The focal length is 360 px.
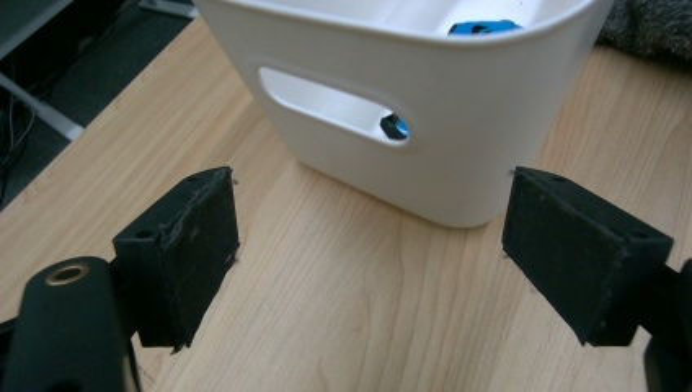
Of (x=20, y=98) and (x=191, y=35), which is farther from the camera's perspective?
(x=20, y=98)

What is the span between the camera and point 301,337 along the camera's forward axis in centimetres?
21.6

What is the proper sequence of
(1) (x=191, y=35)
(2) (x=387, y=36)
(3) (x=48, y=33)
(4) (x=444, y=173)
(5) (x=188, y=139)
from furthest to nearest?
(3) (x=48, y=33) → (1) (x=191, y=35) → (5) (x=188, y=139) → (4) (x=444, y=173) → (2) (x=387, y=36)

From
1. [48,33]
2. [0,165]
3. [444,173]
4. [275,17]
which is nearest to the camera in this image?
[275,17]

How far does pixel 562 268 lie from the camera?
0.080 meters

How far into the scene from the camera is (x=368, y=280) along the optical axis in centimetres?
22.4

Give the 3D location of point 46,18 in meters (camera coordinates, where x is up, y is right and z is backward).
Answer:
(0.736, -1.242, -1.460)

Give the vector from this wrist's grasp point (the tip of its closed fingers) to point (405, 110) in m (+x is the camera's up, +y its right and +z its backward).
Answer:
(0.030, 0.019, -0.034)

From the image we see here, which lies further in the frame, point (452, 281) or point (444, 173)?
point (452, 281)

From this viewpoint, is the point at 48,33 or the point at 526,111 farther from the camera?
the point at 48,33

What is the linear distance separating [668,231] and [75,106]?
1911 mm

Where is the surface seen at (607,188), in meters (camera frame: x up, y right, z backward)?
(0.005, 0.163, -0.219)

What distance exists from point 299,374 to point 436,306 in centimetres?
9.0

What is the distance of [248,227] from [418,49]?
0.630ft

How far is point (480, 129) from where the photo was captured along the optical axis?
0.137 metres

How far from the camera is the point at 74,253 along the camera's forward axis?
29.1 centimetres

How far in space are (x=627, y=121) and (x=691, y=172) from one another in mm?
47

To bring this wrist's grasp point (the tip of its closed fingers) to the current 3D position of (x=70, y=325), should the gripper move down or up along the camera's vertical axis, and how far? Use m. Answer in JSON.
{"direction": "down", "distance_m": 0.024}

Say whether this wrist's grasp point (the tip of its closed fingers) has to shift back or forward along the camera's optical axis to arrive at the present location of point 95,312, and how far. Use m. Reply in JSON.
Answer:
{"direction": "back", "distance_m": 0.052}

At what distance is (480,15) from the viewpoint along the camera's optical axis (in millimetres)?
320

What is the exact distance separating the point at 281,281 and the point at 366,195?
0.084 m

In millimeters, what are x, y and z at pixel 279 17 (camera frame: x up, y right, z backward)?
(68, -25, -134)

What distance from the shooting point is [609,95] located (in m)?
0.250

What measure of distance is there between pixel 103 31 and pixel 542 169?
2.210 m

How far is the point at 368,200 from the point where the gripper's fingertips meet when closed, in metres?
0.146

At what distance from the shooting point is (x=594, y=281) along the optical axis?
7.1 cm

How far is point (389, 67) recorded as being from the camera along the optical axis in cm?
12.6
